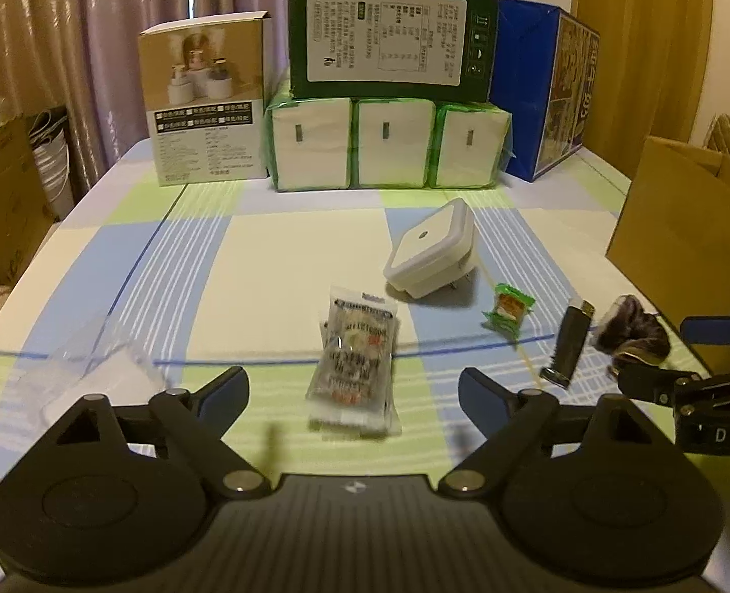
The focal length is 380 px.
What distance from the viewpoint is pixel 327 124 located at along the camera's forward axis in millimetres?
333

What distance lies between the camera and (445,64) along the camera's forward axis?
1.022ft

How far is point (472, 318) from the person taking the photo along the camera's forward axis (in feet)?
0.833

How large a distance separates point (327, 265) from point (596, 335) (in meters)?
0.207

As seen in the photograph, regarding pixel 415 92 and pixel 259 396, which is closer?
pixel 259 396

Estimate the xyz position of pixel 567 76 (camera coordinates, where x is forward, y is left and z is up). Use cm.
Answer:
(37.8, -26.4, 28.0)

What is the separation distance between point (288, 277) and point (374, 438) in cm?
14.0

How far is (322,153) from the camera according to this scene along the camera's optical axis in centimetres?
35.3

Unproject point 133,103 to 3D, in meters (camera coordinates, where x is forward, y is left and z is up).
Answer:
(1.071, 0.847, 0.700)

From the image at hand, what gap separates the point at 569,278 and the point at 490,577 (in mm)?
301

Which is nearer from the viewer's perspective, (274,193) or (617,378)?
(617,378)

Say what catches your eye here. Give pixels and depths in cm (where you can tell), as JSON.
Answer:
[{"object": "clear plastic bag", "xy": [81, 364]}, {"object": "clear snack packet", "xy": [357, 362]}, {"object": "white plug adapter", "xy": [434, 258], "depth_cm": 23.0}, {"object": "dark velvet scrunchie", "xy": [632, 336], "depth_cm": 20.9}, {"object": "green-wrapped candy", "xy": [508, 308], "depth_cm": 24.4}, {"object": "black USB stick", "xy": [571, 347], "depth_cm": 22.6}]

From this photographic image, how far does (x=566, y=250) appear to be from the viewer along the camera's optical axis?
325 mm

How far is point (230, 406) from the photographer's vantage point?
122mm

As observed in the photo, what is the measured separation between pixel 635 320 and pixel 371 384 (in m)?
0.186

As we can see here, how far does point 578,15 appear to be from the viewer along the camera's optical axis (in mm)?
453

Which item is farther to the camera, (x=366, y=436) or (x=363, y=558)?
(x=366, y=436)

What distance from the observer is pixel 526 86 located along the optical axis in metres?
0.367
